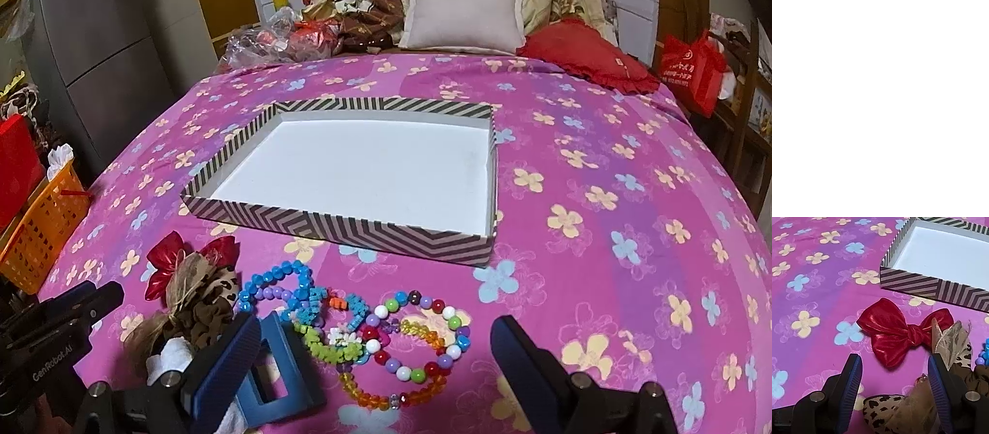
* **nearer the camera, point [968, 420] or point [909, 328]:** point [968, 420]
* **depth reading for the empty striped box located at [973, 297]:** 9.1 in
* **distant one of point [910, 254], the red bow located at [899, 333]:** point [910, 254]
